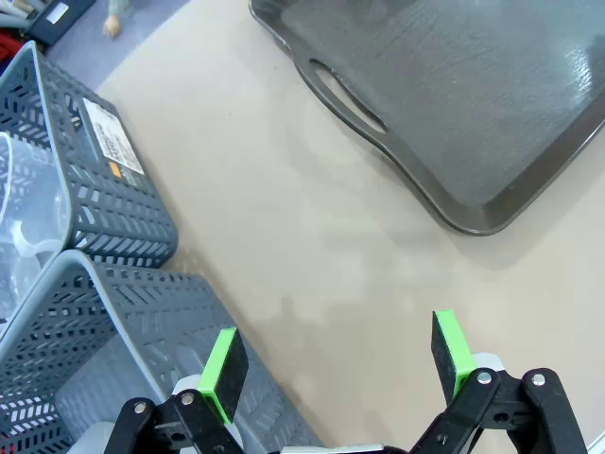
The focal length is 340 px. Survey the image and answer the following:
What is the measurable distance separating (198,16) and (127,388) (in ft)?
1.258

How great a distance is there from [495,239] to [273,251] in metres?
0.166

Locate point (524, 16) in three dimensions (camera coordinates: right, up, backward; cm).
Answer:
(19.9, 19.6, -22.0)

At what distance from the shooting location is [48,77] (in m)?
0.199

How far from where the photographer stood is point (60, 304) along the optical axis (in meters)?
0.177

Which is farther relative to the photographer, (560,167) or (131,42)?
(131,42)

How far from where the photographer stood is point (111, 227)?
19.1cm

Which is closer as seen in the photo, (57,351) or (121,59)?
(57,351)

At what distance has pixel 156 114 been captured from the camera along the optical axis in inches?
11.82

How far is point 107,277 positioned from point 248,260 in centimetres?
12.4

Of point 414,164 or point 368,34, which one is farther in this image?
point 368,34

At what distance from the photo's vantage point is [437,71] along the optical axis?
9.31 inches

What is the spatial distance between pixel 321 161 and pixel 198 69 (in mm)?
159

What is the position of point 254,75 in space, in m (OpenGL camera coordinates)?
(-0.044, 0.138, -0.278)

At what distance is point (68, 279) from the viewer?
0.535 feet

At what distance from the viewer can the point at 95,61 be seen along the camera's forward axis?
1.626 m

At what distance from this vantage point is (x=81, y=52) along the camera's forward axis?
169.1 cm

